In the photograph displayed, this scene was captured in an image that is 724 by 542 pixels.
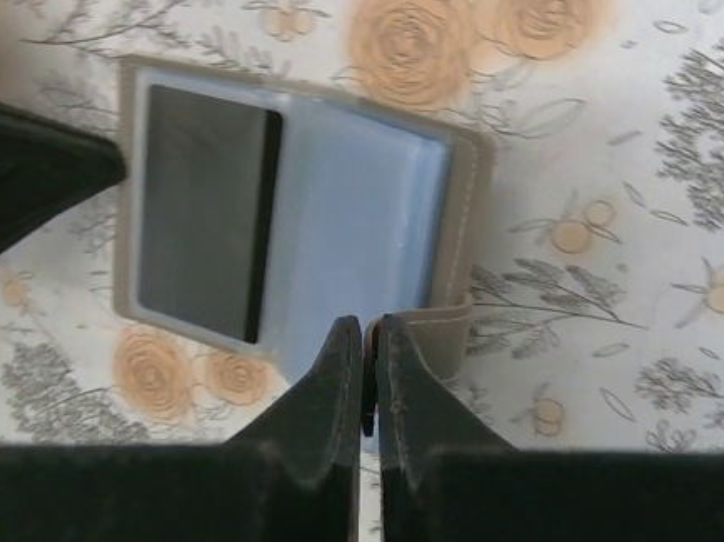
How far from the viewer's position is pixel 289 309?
0.750ft

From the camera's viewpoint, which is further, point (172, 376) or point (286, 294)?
point (172, 376)

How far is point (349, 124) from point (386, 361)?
0.316ft

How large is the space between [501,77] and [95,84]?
0.506ft

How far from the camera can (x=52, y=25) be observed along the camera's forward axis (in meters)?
0.249

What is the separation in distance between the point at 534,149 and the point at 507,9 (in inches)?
1.66

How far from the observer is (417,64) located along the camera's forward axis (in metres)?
0.203

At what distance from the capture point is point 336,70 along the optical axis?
0.698 feet

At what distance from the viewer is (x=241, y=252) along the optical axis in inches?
9.16

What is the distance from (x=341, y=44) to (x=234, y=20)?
0.133ft

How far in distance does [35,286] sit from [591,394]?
0.767 ft

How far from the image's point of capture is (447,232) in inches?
7.10

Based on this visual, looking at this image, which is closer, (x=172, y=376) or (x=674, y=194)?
(x=674, y=194)

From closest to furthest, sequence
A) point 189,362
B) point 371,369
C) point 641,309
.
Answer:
1. point 371,369
2. point 641,309
3. point 189,362

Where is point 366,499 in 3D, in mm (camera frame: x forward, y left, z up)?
(88, -1, -30)

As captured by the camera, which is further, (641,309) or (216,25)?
(216,25)

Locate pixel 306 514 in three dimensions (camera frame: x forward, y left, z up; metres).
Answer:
(0.045, 0.004, -0.017)

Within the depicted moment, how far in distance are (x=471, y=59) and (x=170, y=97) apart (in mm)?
106

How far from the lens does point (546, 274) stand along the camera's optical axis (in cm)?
20.6

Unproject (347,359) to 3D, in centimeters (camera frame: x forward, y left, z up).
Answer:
(11.5, 0.2, -1.5)

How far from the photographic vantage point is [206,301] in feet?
0.805

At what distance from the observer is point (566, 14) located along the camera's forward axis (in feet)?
0.601

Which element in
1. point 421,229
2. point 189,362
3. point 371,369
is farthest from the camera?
point 189,362
